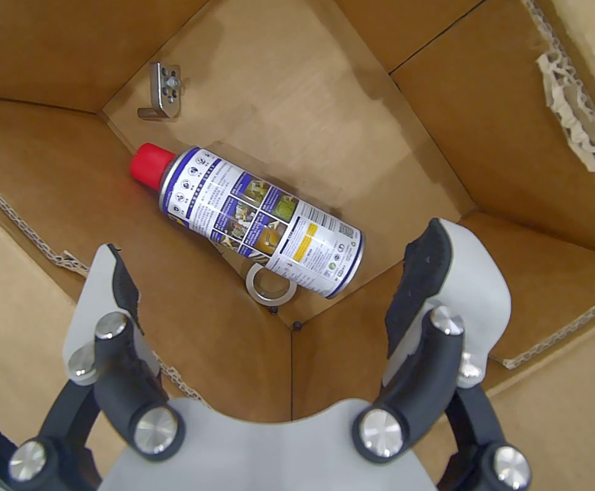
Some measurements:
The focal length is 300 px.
Determine whether the point at (133, 25) is positioned at a distance of less than 30 centimetres from the camera. True or false?
true
Compute the depth of the box at (452, 97) in camera coordinates. In centimeters, please.
18.8
What's the distance from my viewpoint to the small metal bracket at (165, 91), in centimeters?
22.8
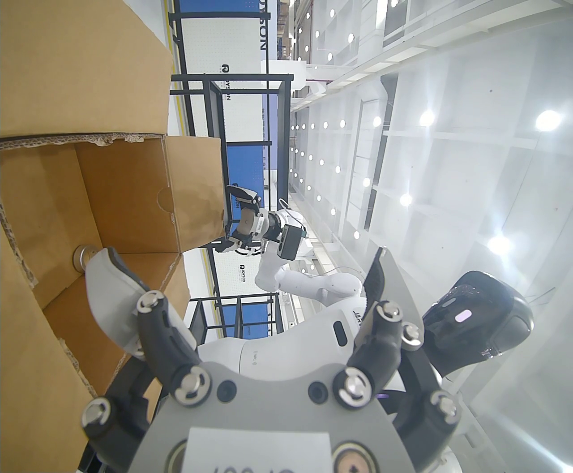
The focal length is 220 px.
Determine whether the box at (112, 189) is positioned at a distance of less than 90 centimetres from the camera. True or false?
true
Compute the depth of the point at (189, 46) in camera coordinates. In centimeters, please.
236.8
What's the distance from my viewpoint to the point at (99, 63), in centimeters?
16.4
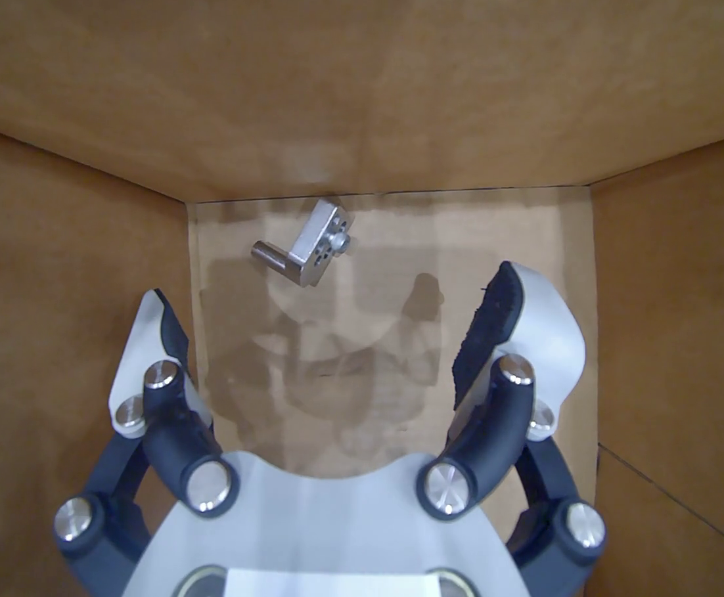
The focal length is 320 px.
Determine whether the small metal bracket at (306, 246) is positioned at a distance of less than 20 centimetres from the camera. True or false?
true
Compute the depth of the point at (497, 229) in camera coordinates. In centimeters, please.
16.2
What's the distance from my viewpoint to the point at (94, 343), in centimeters?
9.6
